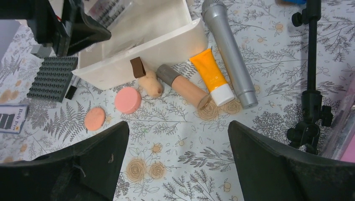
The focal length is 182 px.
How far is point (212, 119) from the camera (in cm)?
31.5
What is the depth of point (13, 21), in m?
0.671
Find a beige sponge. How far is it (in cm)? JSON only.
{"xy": [148, 82], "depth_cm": 34.3}
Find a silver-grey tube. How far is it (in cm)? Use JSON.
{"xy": [229, 50], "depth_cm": 31.4}
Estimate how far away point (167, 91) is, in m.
0.363
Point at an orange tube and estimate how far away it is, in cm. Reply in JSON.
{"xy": [212, 75], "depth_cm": 32.2}
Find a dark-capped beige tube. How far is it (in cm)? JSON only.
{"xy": [182, 85], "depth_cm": 32.4}
